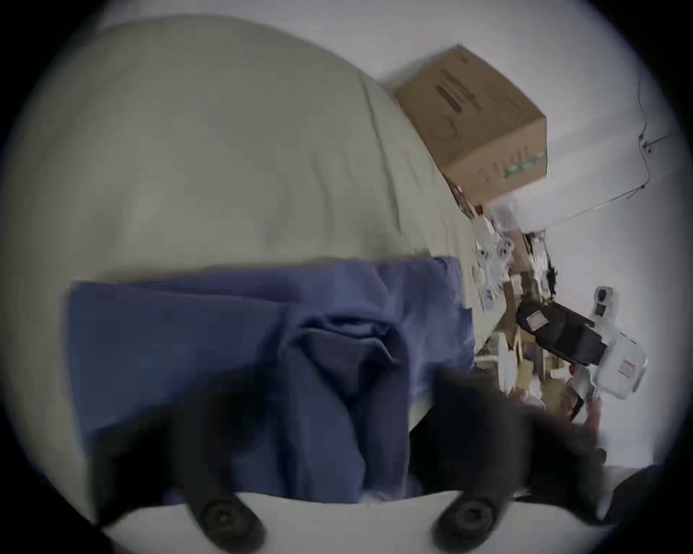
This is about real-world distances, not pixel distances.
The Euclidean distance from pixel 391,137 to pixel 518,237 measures 151.0cm.
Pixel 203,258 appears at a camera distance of 11.5cm.
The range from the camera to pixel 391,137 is 40.8cm.
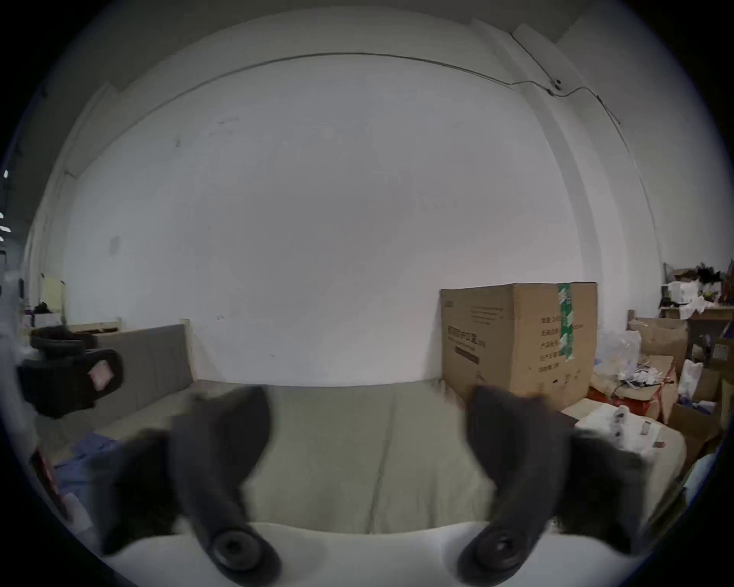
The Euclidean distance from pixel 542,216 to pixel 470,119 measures 88.6cm.
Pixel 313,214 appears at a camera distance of 110.8cm.
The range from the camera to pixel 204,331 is 106.5cm.
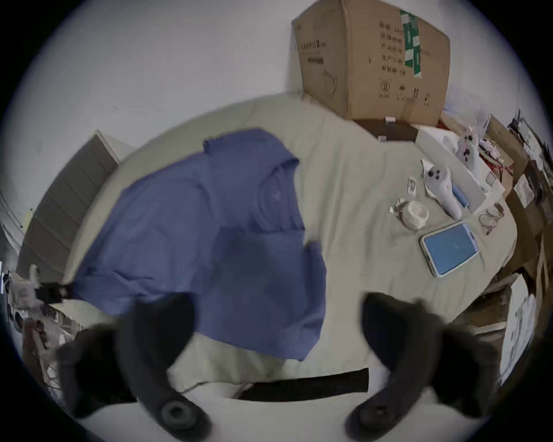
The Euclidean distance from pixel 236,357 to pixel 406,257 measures 27.0cm.
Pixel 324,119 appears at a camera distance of 46.5cm.
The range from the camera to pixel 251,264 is 22.1cm.
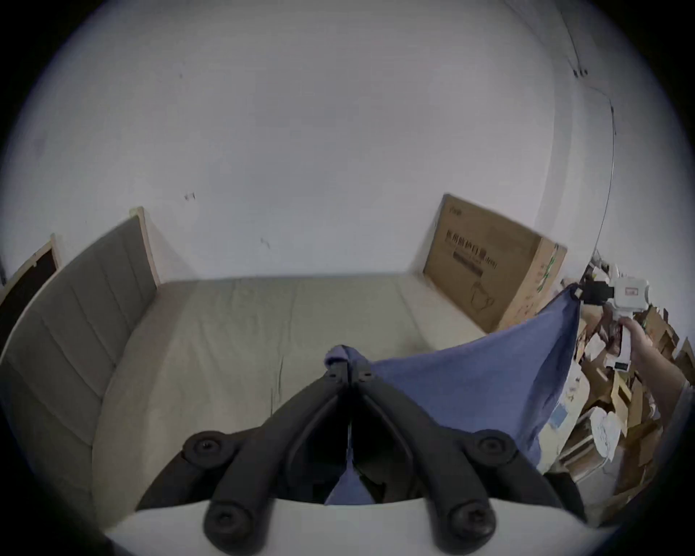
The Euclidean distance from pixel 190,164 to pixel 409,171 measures 98.1cm.
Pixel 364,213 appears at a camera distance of 94.5cm.
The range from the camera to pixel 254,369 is 51.2cm.
